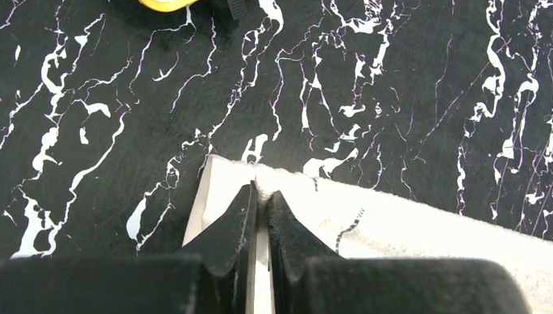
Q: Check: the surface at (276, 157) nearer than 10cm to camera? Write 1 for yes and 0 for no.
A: 0
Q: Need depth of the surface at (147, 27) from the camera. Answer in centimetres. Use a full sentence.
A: From the lens, the surface at (147, 27) is about 24.6cm away.
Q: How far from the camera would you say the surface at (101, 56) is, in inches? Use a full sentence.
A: The surface at (101, 56) lies at roughly 9.2in from the camera.
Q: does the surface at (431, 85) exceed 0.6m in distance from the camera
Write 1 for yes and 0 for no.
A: 0
